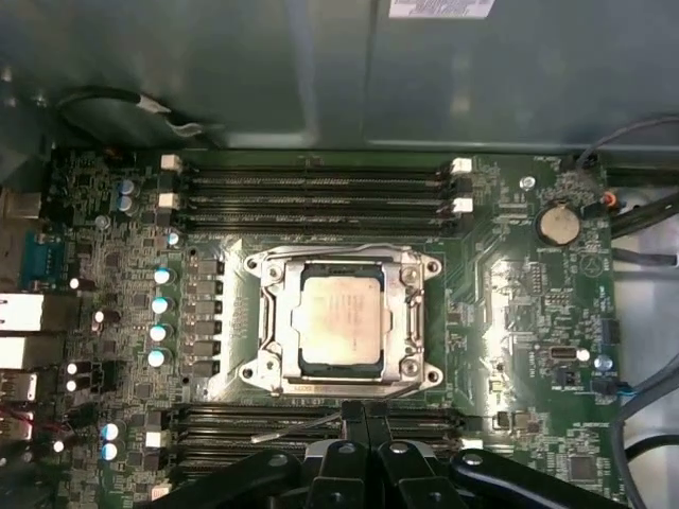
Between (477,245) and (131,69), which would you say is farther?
(477,245)

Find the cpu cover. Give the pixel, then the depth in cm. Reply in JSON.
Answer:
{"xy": [278, 319], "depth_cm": 21.3}

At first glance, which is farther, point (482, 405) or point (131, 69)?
point (482, 405)

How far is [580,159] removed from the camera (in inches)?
8.23

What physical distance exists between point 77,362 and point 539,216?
247mm

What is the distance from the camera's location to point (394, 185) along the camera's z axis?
0.737 feet

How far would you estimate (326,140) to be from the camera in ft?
0.722

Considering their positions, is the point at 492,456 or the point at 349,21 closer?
the point at 492,456

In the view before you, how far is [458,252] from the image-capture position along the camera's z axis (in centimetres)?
22.2

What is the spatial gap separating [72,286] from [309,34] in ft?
0.546

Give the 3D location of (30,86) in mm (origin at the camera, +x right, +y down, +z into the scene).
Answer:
(-125, -71, 170)

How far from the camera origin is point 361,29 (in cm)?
13.5

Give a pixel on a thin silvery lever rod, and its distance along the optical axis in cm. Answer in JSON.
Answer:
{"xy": [299, 426], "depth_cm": 20.9}

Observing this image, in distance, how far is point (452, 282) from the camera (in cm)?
22.0

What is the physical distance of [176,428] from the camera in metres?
0.203

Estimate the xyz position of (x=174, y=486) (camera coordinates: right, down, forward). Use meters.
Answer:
(-0.077, 0.108, 0.197)

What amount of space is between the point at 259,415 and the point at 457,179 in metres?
0.154

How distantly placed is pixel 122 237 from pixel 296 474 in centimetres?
17.1

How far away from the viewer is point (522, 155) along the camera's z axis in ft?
0.749
